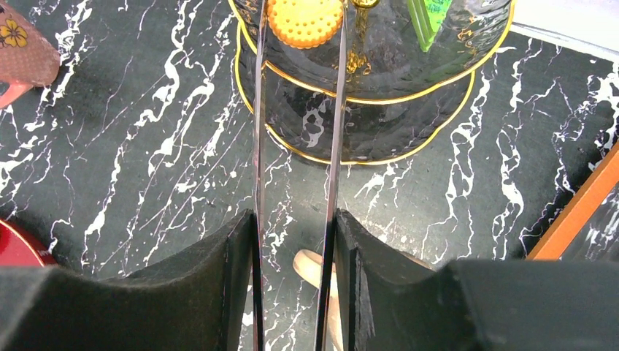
The left/right gap between the gripper fingers and the green cake slice @ (431, 17) measures 9 cm right.
The green cake slice @ (431, 17) appears at a camera distance of 21 cm.
The distance between the lens and the yellow cookie @ (304, 20) is 19 cm.
